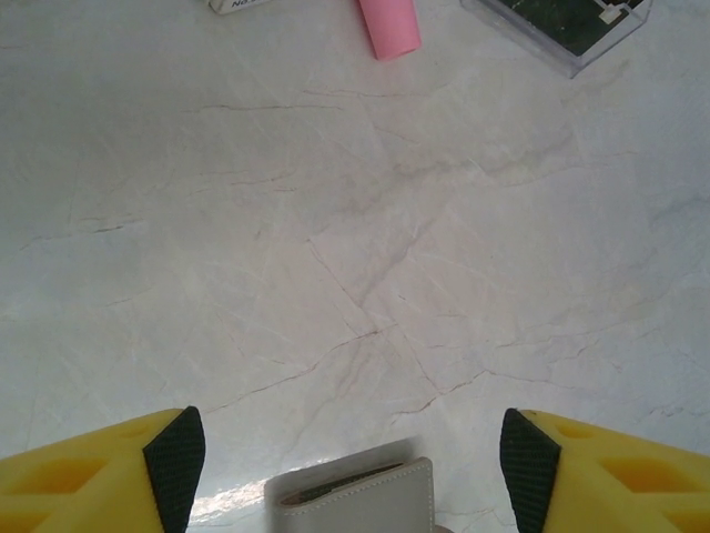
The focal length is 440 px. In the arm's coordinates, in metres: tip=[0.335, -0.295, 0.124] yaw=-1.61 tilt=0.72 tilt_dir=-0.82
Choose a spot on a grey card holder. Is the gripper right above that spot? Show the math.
Grey card holder: at (385, 499)
Going straight down, the gripper lands at: (220, 360)
Gap right in the image ≈ 0.076 m
Gap up in the image ≈ -0.072 m
Image right, in the arm's axes = (cos(yaw), sin(yaw)) = (cos(-1.61), sin(-1.61)) = (-0.039, -0.999)
Image up, in the arm's axes = (-sin(yaw), cos(yaw)) = (0.999, -0.039)
Move = gap right × image right + gap up × image up = 0.076 × (-0.039, -0.999) + (-0.072) × (0.999, -0.039) = (-0.075, -0.073) m
Target = tip + move = (0.335, -0.295) + (-0.075, -0.073) = (0.260, -0.368) m
Distance to move = √((-0.075)² + (-0.073)²) = 0.105 m
Lined up (within 0.02 m)? 0.105 ≥ 0.02, so no
